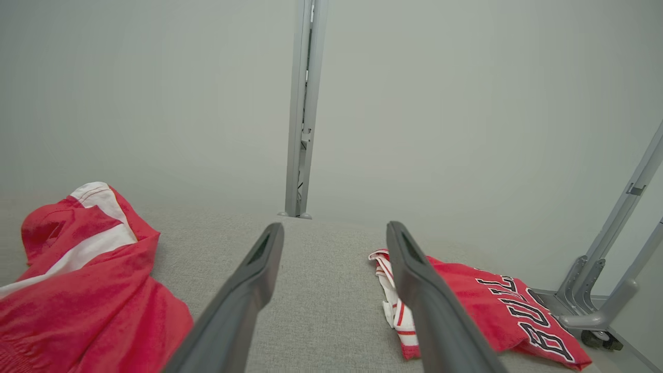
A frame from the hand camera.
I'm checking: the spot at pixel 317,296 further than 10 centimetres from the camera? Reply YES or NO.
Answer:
YES.
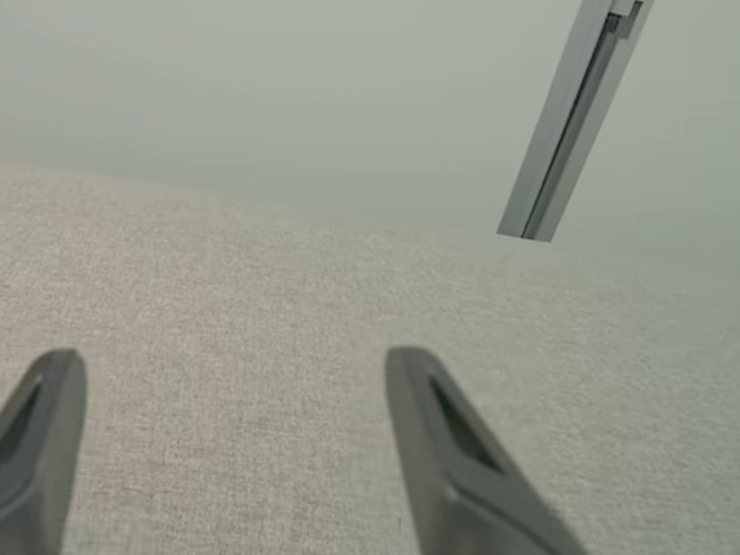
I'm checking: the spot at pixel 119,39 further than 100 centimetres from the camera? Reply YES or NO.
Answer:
NO.
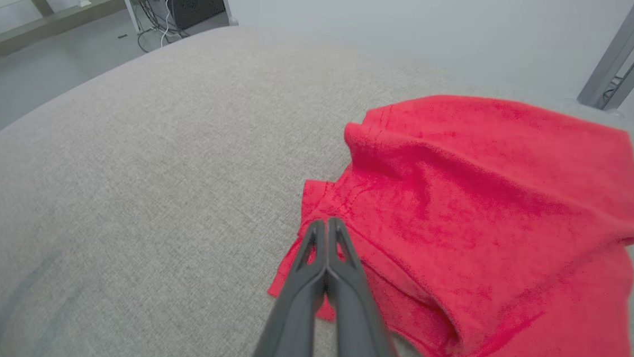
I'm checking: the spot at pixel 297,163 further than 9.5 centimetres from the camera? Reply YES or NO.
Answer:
YES.
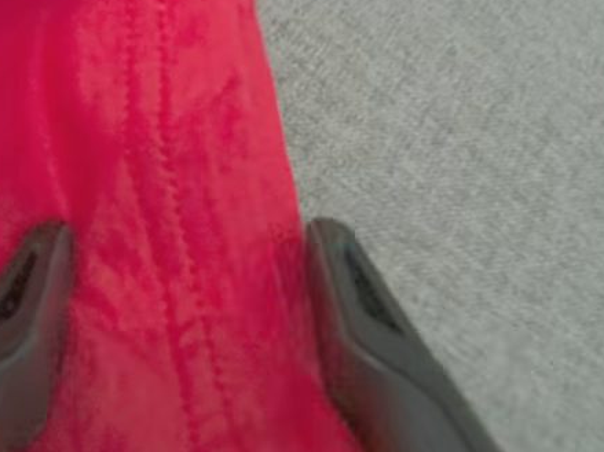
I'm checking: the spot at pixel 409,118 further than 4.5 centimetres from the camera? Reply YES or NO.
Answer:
YES.
